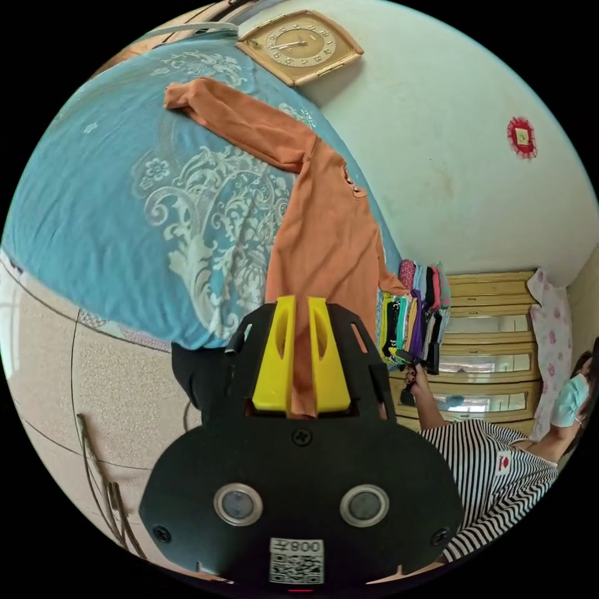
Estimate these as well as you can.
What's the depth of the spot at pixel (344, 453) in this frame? 4.2 centimetres.
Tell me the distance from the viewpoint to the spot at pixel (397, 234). 127.6 centimetres.
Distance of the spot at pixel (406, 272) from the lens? 133.3 centimetres.
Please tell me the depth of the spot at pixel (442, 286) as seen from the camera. 123.8 centimetres.
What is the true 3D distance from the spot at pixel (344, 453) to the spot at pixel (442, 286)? 171.6 centimetres.
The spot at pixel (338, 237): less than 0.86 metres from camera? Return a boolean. True
